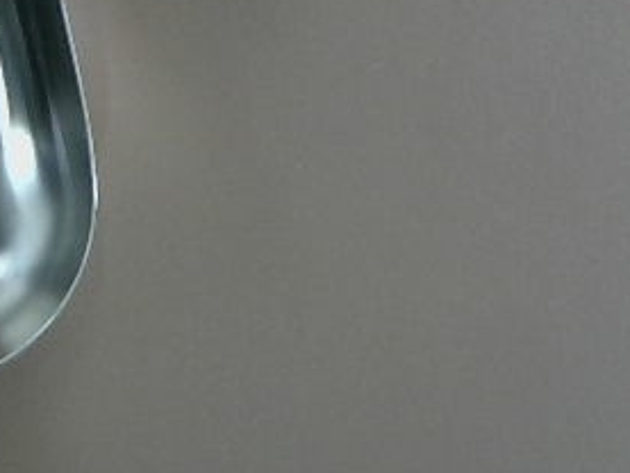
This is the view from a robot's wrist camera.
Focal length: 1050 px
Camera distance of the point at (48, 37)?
28.3 centimeters

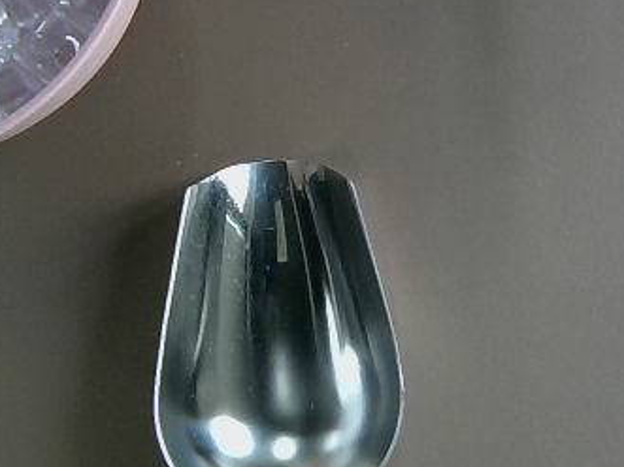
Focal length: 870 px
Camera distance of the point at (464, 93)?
37.9 centimeters

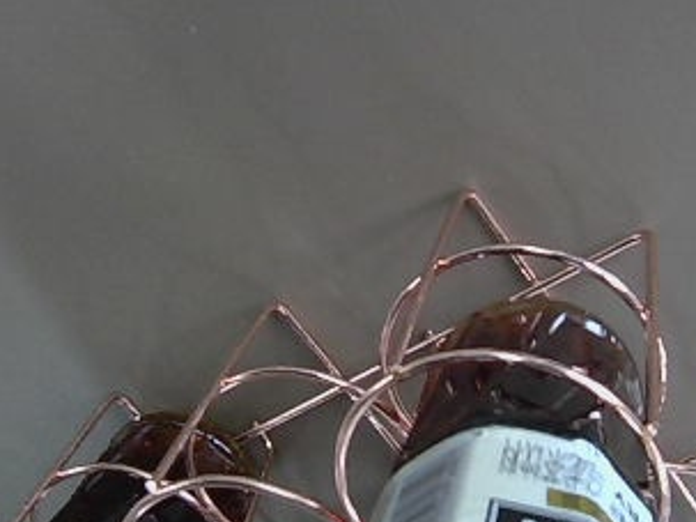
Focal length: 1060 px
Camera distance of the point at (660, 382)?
35.8 centimeters

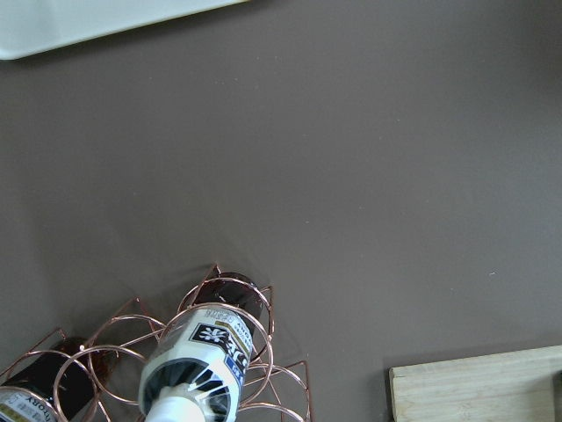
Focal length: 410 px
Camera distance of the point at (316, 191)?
38.7 centimeters

